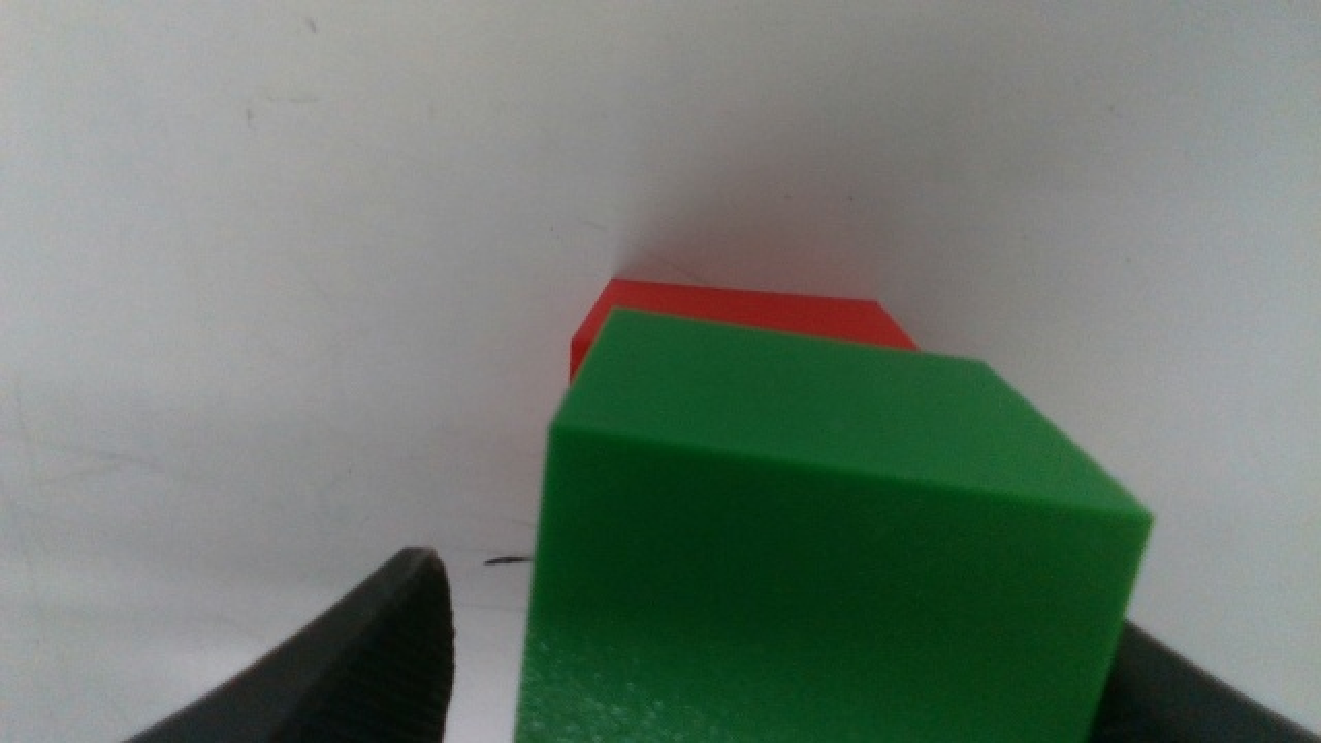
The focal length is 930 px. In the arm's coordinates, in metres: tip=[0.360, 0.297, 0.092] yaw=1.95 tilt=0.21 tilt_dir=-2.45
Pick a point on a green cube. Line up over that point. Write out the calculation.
Green cube: pixel (826, 547)
Where the gripper would land: (711, 504)
Offset right in the picture ≈ 0.009 m
Offset up in the picture ≈ 0.025 m, after correcting for the viewing angle (in raw pixels, the point is below the landing spot)
Picture right, in the arm's axes = (cos(yaw), sin(yaw)) = (cos(1.95), sin(1.95)) = (-0.370, 0.929)
Picture up, in the arm's axes = (-sin(yaw), cos(yaw)) = (-0.929, -0.370)
Move = offset right * picture right + offset up * picture up = 0.009 * (-0.370, 0.929) + 0.025 * (-0.929, -0.370) = (-0.027, -0.001) m
New position = tip + move = (0.360, 0.297) + (-0.027, -0.001) = (0.333, 0.296) m
Length of the move = sqrt((-0.027)^2 + (-0.001)^2) = 0.027 m
Lined up to begin with (within 0.02 m)? 0.027 >= 0.02, so no
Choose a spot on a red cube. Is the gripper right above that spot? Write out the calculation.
Red cube: pixel (785, 312)
Where the gripper would land: (711, 504)
Offset right in the picture ≈ 0.011 m
Offset up in the picture ≈ 0.036 m
Picture right, in the arm's axes = (cos(yaw), sin(yaw)) = (cos(1.95), sin(1.95)) = (-0.370, 0.929)
Picture up, in the arm's axes = (-sin(yaw), cos(yaw)) = (-0.929, -0.370)
Move = offset right * picture right + offset up * picture up = 0.011 * (-0.370, 0.929) + 0.036 * (-0.929, -0.370) = (-0.038, -0.003) m
New position = tip + move = (0.360, 0.297) + (-0.038, -0.003) = (0.322, 0.294) m
Length of the move = sqrt((-0.038)^2 + (-0.003)^2) = 0.038 m
Lined up (within 0.02 m)? 0.038 >= 0.02, so no
